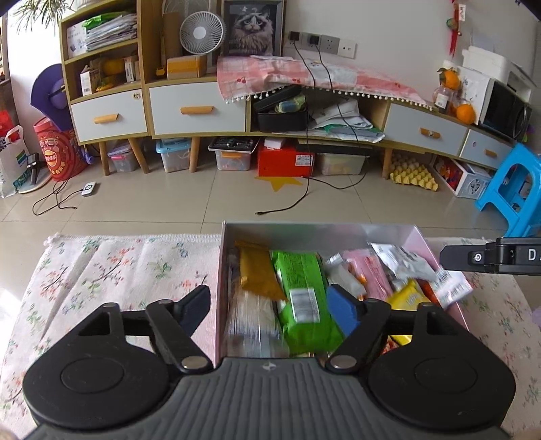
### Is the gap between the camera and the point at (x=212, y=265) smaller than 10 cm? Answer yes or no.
No

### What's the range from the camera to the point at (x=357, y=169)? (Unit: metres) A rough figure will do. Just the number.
1.04

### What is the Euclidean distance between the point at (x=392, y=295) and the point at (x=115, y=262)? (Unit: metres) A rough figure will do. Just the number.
0.32

